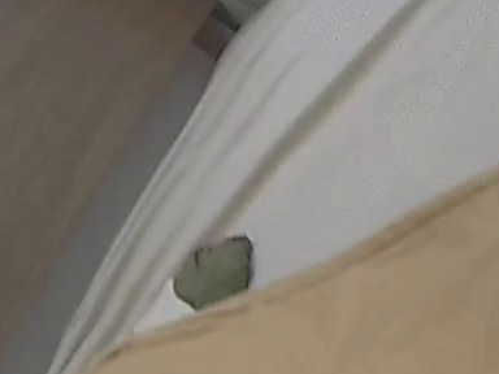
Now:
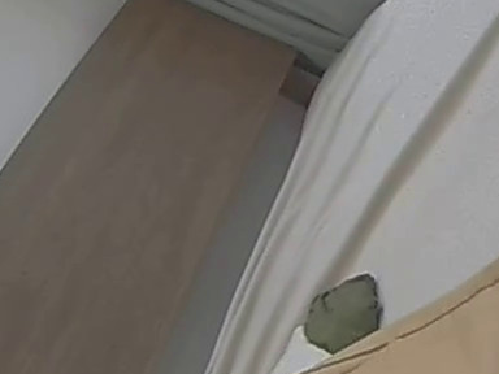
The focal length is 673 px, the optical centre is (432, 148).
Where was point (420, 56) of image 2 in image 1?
[335, 26]
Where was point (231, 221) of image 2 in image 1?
[126, 165]
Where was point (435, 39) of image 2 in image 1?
[352, 12]
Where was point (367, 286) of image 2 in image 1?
[242, 247]
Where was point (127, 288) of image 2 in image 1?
[10, 219]
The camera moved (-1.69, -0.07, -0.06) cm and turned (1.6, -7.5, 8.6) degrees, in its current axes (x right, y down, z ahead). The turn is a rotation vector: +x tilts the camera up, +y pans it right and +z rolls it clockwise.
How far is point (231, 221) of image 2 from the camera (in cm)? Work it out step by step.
Match in image 1: (126, 165)
Lens distortion: too large to triangulate
Depth ≈ 129.6 cm
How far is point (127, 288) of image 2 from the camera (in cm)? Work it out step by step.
Match in image 1: (10, 219)
Lens distortion: too large to triangulate
Depth ≈ 107.8 cm
